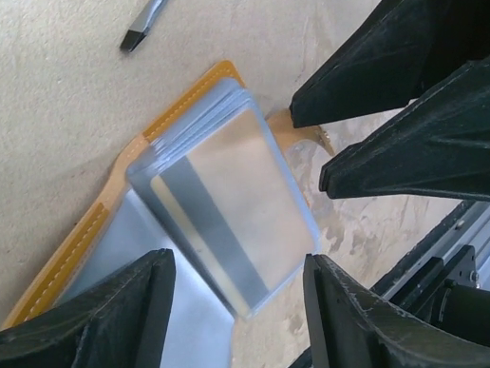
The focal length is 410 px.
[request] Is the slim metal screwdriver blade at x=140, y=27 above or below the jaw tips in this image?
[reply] above
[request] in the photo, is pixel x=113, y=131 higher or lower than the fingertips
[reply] higher
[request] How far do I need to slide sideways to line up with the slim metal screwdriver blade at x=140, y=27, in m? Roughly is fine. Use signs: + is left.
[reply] 0.04
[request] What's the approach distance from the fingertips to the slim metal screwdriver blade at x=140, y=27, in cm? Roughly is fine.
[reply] 8
